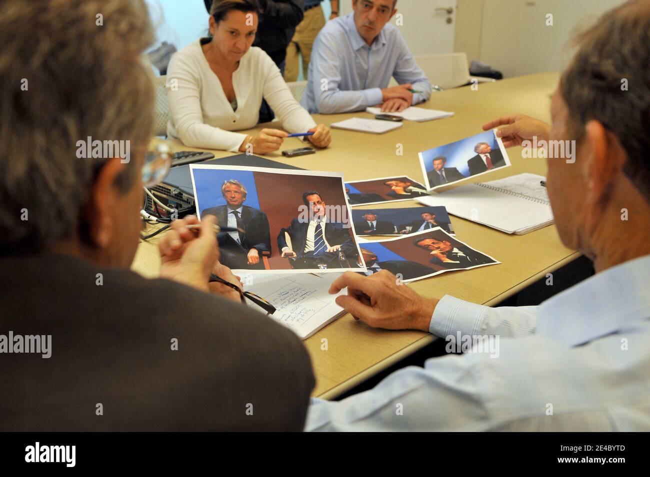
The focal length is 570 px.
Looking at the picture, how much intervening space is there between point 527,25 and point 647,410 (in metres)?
6.18

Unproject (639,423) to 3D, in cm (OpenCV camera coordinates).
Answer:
(31, 18, 56)

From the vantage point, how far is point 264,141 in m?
2.07

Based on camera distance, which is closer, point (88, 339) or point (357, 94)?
point (88, 339)

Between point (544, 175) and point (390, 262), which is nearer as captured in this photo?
point (390, 262)

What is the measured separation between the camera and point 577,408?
57cm

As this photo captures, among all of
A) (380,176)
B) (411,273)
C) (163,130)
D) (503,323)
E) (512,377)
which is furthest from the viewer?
(163,130)

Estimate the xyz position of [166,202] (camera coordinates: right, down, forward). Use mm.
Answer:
(-417, -95, 1504)

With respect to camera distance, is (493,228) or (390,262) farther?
(493,228)

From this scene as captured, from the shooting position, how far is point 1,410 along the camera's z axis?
500 millimetres

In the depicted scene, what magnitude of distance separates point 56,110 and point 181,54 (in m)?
2.06

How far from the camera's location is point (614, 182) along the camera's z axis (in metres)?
0.64

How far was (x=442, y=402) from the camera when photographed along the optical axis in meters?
0.63

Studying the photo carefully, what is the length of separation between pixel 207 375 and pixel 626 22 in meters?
0.56

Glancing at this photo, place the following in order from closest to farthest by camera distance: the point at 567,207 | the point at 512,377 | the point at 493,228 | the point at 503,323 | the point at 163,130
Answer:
the point at 512,377
the point at 567,207
the point at 503,323
the point at 493,228
the point at 163,130

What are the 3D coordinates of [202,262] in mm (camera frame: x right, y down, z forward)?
(-205, 40, 955)

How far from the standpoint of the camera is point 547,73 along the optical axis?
405 cm

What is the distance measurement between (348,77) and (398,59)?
0.40m

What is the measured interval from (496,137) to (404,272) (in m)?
0.77

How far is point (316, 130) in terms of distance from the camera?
7.03 ft

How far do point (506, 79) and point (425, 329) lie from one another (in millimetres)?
3084

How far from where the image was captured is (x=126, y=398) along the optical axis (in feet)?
1.69

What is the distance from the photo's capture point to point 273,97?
8.55 ft
